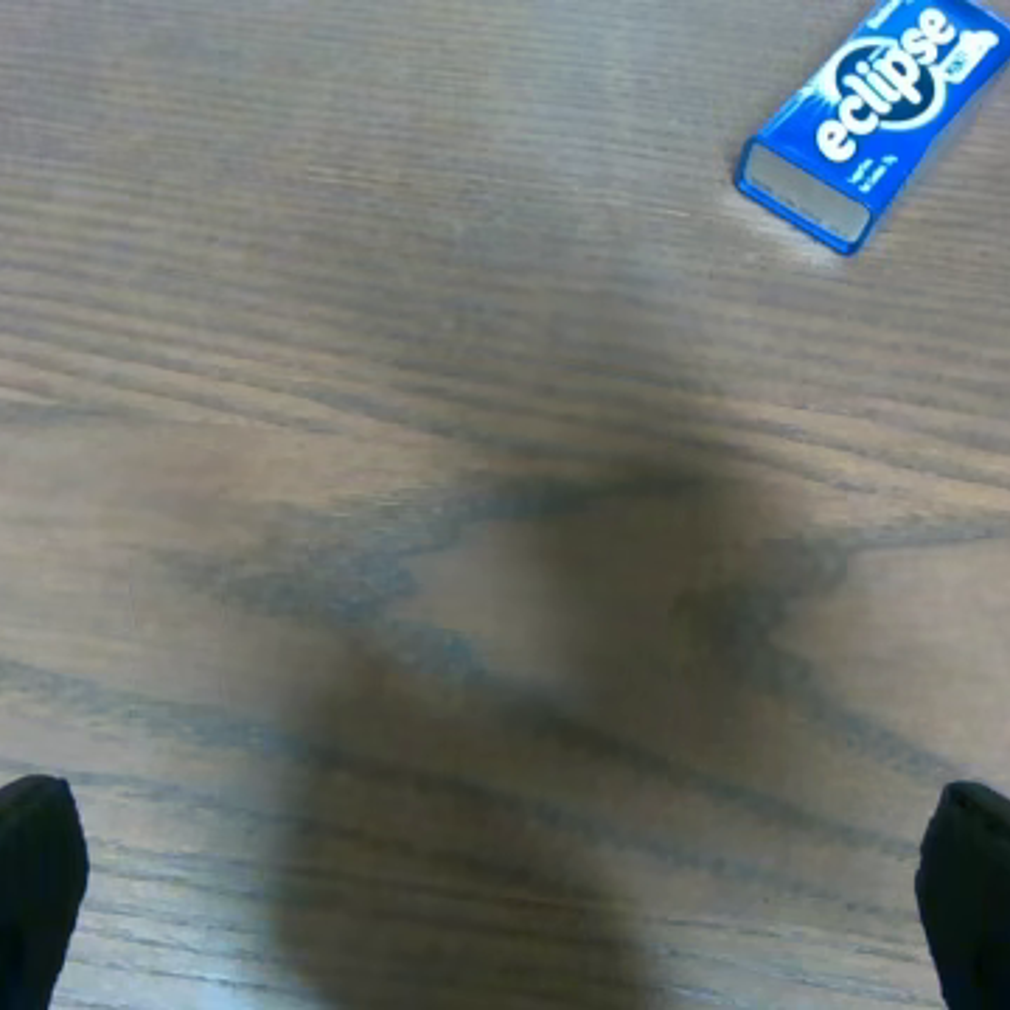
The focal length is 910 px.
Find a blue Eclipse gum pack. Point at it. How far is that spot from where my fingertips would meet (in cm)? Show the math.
Where the fingertips would meet: at (487, 830), depth ≈ 9.5 cm
Blue Eclipse gum pack: at (829, 164), depth ≈ 22.6 cm
Ahead = object depth - fingertip depth = 22.6 - 9.5 = 13.1 cm
Right of the fingertips ≈ 8.4 cm
Down from the fingertips ≈ -12.0 cm
Distance = √(ahead² + right² + down²) = √(13.1² + 8.4² + (-12.0)²) = 19.7 cm
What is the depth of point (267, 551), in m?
0.211
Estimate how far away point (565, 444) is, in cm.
22.1
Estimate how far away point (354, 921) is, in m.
0.183
